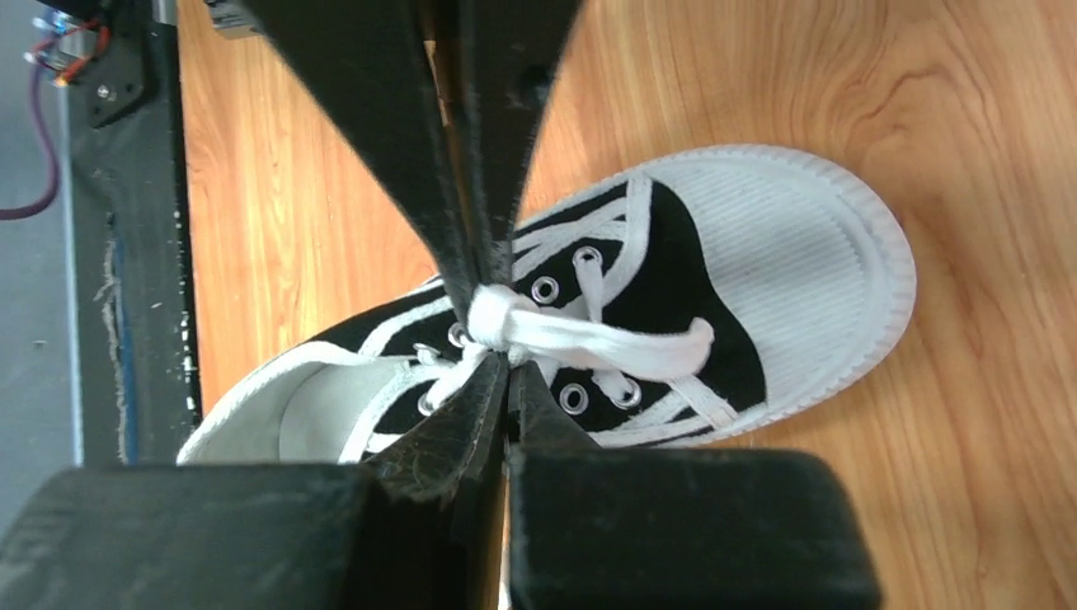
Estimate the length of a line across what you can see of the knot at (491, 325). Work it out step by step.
Real size ≈ 1.5 cm
Endpoints: (481, 345), (512, 290)
Apparent size = √((512 - 481)² + (345 - 290)²) = 63 px
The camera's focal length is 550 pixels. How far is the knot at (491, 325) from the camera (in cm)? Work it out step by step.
Distance from the camera = focal length × real size / apparent size = 550 × 1.5 / 63 = 13.1 cm
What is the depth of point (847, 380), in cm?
14.6
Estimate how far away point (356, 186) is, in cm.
27.6
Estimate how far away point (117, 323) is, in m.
0.363
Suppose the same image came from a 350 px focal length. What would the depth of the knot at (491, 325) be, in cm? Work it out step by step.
Distance from the camera = focal length × real size / apparent size = 350 × 1.5 / 63 = 8.3 cm
